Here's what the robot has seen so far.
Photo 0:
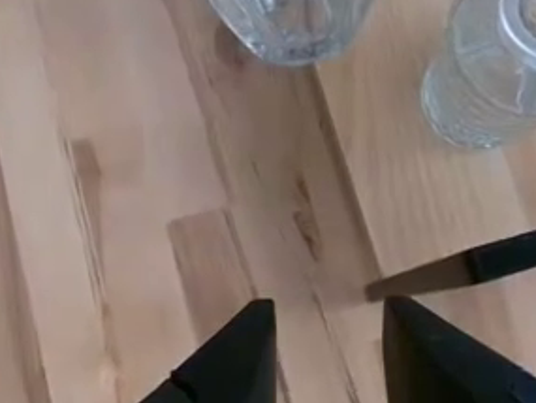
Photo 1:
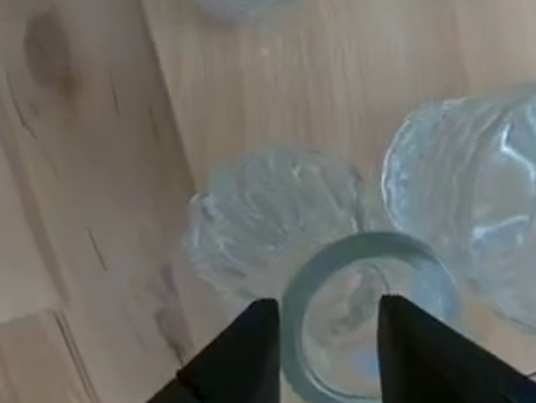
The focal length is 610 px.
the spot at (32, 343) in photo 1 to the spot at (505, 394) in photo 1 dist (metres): 0.234
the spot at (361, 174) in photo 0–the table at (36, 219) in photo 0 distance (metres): 0.196
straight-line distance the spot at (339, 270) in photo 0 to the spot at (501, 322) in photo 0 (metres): 0.102
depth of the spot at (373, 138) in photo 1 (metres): 0.229
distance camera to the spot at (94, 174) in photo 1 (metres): 0.254
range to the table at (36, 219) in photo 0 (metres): 0.370
